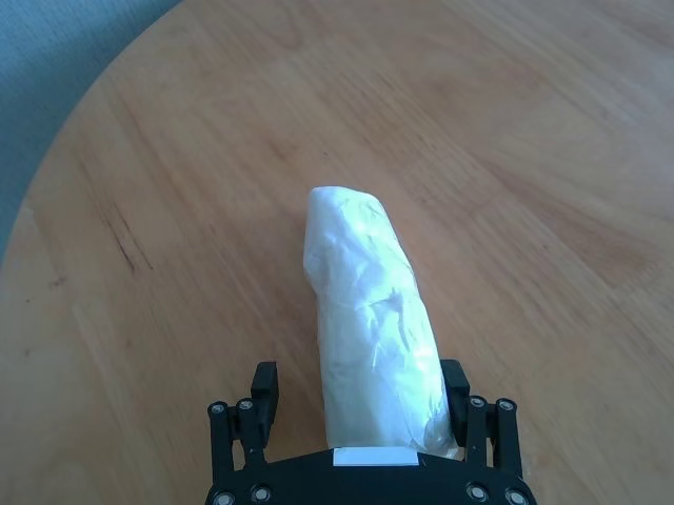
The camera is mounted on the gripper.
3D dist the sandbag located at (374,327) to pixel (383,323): 0.4 centimeters.
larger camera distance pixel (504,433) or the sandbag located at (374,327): The sandbag located at (374,327).
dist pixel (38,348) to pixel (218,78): 19.3 centimeters.
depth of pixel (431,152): 24.1 centimeters.
